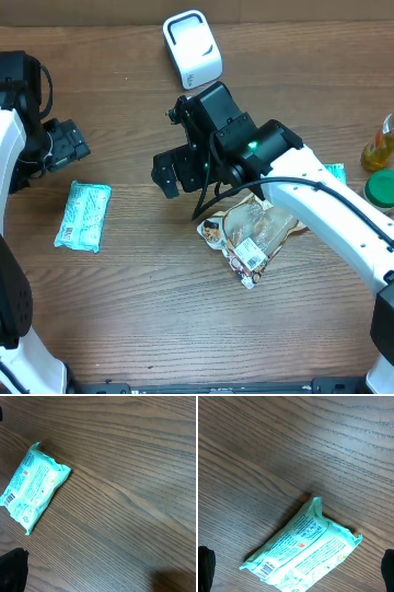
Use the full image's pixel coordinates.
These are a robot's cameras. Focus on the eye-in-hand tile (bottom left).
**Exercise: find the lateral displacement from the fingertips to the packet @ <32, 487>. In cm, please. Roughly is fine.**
13 to the left

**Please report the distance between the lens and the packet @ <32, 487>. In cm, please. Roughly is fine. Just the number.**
26

